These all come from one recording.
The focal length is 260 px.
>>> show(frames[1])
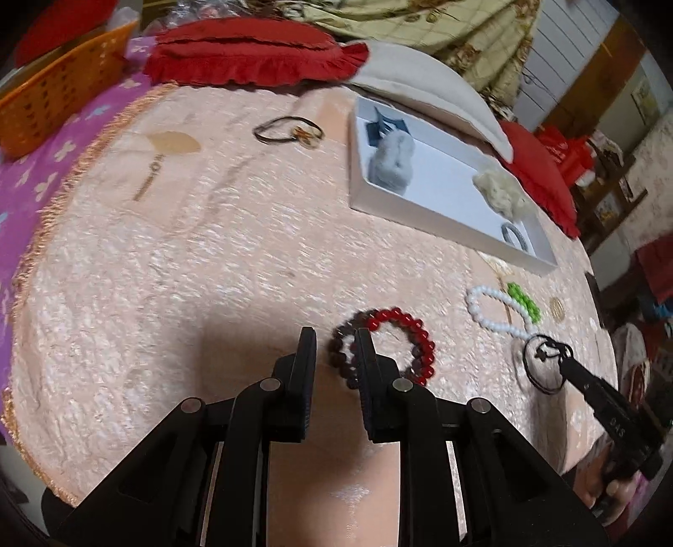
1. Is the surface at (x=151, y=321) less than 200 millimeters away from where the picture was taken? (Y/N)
Y.
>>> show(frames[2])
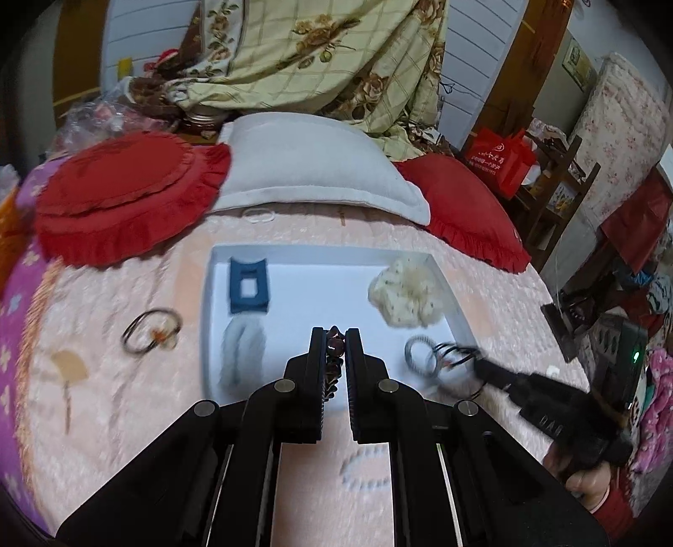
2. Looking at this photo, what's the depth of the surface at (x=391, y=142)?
Approx. 903 millimeters.
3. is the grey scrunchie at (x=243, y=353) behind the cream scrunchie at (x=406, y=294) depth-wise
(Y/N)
N.
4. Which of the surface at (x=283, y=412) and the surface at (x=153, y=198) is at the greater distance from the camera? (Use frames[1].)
The surface at (x=153, y=198).
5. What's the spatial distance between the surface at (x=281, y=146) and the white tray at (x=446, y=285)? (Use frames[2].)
Approx. 350 millimeters.
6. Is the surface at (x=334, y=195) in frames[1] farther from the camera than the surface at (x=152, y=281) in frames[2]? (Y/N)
N.
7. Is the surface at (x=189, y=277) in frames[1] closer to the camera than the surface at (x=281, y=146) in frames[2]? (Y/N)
Y.
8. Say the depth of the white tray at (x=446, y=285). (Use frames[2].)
Approx. 376 millimeters.
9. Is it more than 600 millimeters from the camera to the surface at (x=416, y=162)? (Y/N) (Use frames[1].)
N.
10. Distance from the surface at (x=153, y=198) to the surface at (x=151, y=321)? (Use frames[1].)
Approx. 105 millimeters.
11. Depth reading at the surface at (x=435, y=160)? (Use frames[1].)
Approx. 337 millimeters.
